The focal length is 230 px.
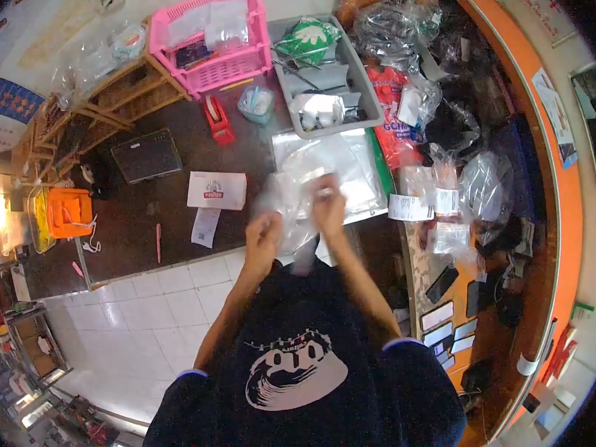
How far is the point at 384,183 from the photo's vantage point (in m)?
0.713

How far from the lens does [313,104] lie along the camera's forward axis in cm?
64.1

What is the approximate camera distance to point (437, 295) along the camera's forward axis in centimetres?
76.3

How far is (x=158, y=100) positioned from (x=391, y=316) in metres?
0.988

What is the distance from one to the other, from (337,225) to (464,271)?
29.28 inches

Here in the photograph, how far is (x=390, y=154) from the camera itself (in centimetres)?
69.5

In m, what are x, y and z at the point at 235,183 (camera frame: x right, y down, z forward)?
(-0.182, -0.115, 0.642)

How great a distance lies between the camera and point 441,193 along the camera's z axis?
0.629 meters

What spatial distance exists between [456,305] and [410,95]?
2.809 feet

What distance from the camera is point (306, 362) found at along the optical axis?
24.3 cm

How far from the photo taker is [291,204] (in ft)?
1.468

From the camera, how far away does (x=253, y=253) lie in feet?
1.275

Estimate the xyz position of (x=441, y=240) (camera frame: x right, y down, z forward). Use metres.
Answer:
(0.499, 0.061, 0.679)

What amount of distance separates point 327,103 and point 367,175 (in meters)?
0.257

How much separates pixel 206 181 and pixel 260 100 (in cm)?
30.1

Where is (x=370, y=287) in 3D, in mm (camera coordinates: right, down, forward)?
(140, 123, 416)

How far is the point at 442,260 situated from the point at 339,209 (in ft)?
1.940

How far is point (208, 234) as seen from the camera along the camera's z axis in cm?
67.6
